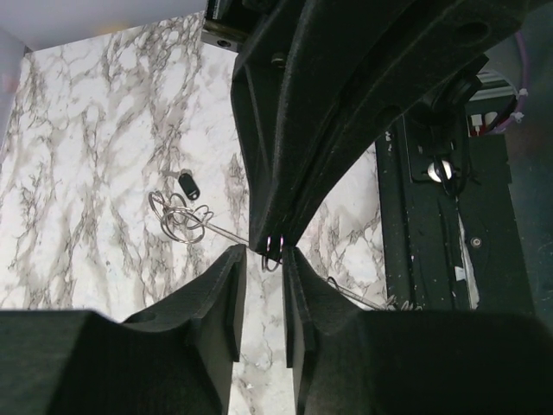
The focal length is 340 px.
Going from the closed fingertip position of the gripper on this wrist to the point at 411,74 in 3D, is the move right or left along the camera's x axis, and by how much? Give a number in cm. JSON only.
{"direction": "right", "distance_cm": 4.4}

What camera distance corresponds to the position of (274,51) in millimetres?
121

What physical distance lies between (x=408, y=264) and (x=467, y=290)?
7.1cm

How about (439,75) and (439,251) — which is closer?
(439,75)

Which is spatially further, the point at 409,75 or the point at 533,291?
the point at 533,291

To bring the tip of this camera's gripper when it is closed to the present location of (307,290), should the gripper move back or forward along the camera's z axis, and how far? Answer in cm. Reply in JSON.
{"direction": "back", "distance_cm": 5.4}

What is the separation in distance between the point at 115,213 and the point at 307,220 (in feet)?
1.627

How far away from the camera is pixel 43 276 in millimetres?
557

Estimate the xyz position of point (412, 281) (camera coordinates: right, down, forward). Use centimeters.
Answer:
(16.3, 8.5, 41.4)

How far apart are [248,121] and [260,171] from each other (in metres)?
0.024

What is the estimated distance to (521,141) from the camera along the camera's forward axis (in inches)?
16.43

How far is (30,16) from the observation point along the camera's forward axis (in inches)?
26.23

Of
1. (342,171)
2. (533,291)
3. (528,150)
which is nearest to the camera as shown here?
(342,171)

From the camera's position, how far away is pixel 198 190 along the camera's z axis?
518mm

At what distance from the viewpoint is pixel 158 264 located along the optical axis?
506 millimetres

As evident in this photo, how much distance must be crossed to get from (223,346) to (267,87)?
0.316ft

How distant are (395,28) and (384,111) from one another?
2.7 cm

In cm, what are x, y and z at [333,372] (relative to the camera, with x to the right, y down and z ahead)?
(0.8, 2.4, 5.0)

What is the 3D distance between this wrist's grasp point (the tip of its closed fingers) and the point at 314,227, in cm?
31.5

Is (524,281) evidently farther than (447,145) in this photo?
No

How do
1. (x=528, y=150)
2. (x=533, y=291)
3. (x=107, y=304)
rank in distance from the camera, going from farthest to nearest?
(x=107, y=304), (x=528, y=150), (x=533, y=291)

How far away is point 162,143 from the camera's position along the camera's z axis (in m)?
0.561

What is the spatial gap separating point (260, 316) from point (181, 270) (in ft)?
0.450

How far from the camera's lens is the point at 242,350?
0.441 meters

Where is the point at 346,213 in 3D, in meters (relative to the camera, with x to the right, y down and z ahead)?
(0.090, 0.003, 0.453)

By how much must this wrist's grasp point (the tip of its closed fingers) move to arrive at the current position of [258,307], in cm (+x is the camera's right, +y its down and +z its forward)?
(-2.1, 10.8, 30.2)

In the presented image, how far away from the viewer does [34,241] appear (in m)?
0.580
